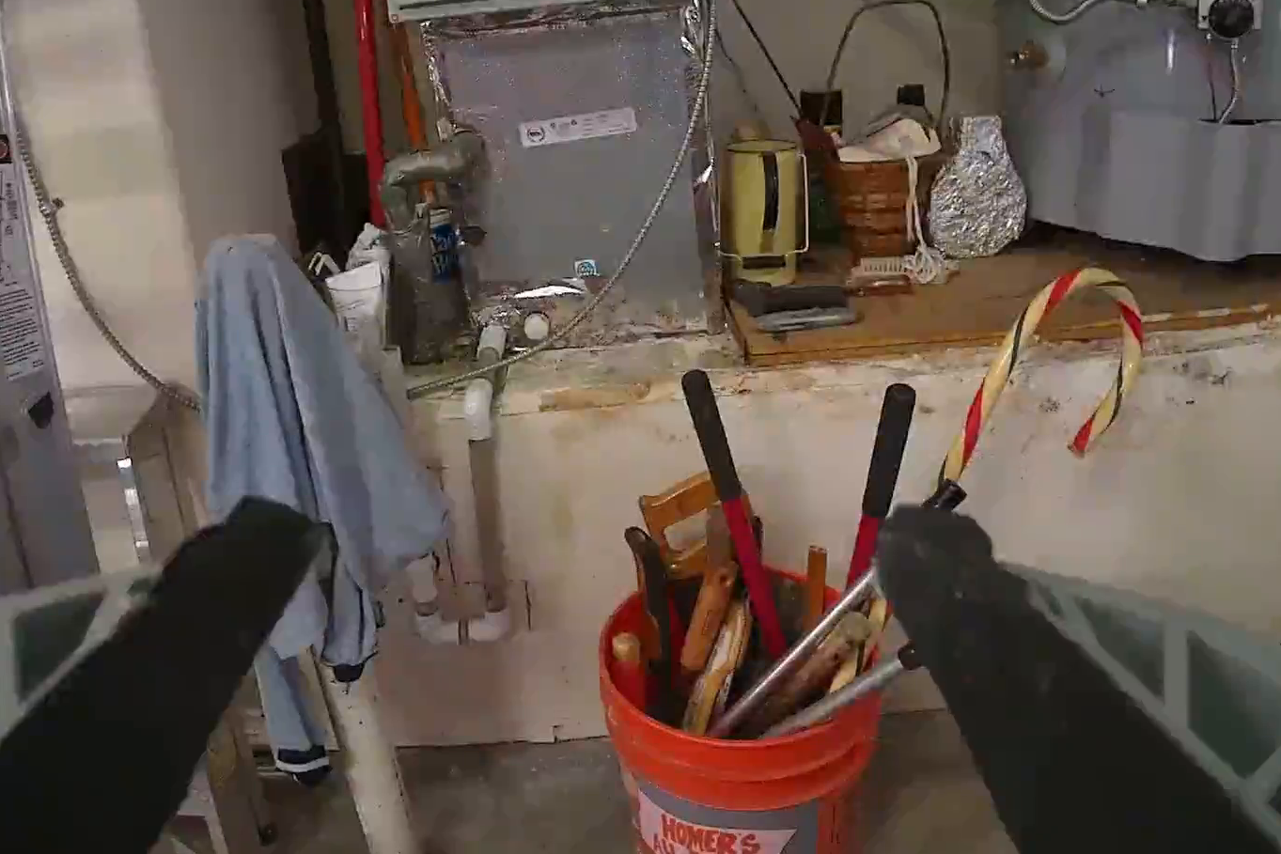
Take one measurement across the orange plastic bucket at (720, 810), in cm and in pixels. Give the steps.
Actual size ≈ 26.9 cm
Edges: (608, 728), (862, 775)
Apparent size = √((862 - 608)² + (775 - 728)²) = 258 px
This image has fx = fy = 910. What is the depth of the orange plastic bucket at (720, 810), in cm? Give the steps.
Depth = focal length × actual size / apparent size = 910 × 26.9 / 258 = 94.9 cm
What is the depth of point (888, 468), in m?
0.886
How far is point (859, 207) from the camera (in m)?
1.354
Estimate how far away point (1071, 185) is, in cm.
131.5
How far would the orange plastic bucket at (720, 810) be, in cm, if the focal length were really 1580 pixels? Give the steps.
Depth = focal length × actual size / apparent size = 1580 × 26.9 / 258 = 164.7 cm
